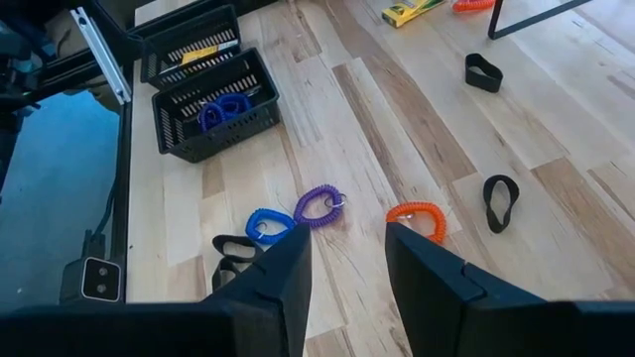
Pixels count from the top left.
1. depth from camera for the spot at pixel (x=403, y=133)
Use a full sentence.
In this image, the depth of the spot at pixel (x=403, y=133) is roughly 37.7 centimeters.
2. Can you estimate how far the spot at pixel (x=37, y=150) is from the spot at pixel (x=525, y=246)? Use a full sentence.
A string stretched from the spot at pixel (x=525, y=246) to the spot at pixel (x=37, y=150) would measure 256.6 centimeters.
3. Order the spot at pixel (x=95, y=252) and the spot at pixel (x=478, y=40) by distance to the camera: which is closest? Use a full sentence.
Of the spot at pixel (x=95, y=252) and the spot at pixel (x=478, y=40), the lower depth value goes to the spot at pixel (x=95, y=252).
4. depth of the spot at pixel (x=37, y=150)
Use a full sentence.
From the viewpoint of this photo, the spot at pixel (x=37, y=150) is 194.7 centimeters away.
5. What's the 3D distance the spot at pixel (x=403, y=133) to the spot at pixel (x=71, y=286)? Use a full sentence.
The estimated distance from the spot at pixel (x=71, y=286) to the spot at pixel (x=403, y=133) is 38.1 centimeters.
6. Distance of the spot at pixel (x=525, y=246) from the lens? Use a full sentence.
The spot at pixel (x=525, y=246) appears at a camera distance of 28.7 centimeters.
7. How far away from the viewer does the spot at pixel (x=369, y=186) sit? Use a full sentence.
The distance from the camera to the spot at pixel (x=369, y=186) is 35.3 centimeters.
